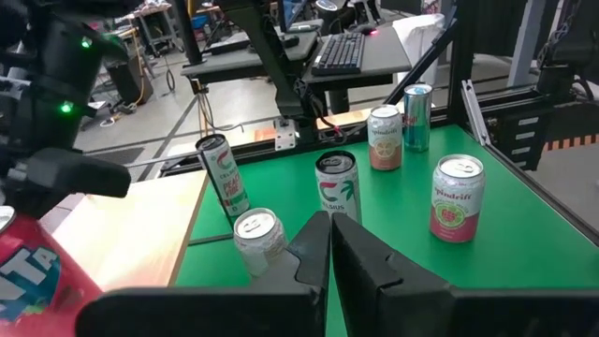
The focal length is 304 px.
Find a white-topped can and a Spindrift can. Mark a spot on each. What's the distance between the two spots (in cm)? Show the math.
White-topped can: pixel (256, 238), depth ≈ 36.6 cm
Spindrift can: pixel (457, 198), depth ≈ 39.7 cm
Offset across the image ≈ 26.2 cm
Depth offset = 39.7 - 36.6 = 3.1 cm
Straight-line distance = √(offset across the image² + depth offset²) = √(26.2² + 3.1²) = 26.4 cm
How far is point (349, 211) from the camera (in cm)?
42.1
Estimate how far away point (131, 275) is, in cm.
31.9
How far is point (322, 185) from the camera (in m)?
0.406
